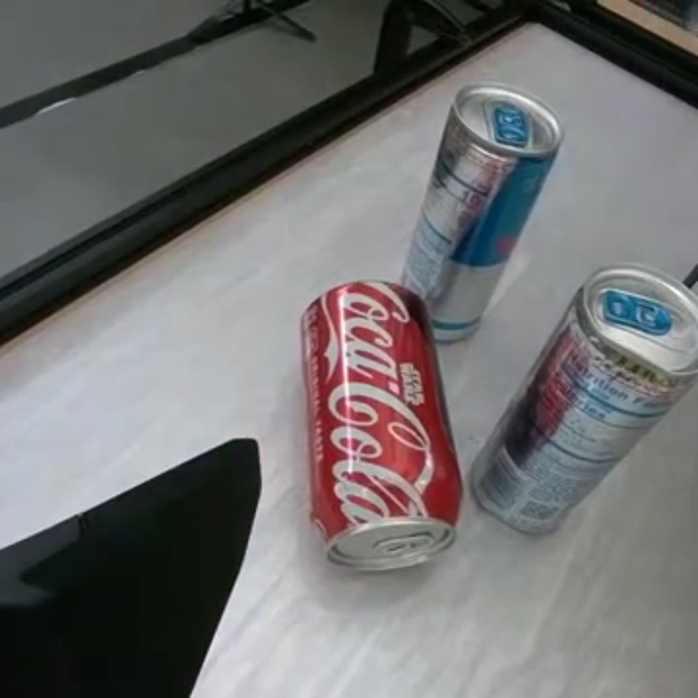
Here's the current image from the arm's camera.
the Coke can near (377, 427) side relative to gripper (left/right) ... left
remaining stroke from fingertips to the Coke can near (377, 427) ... 128 millimeters
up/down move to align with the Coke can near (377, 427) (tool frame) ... down 57 millimeters
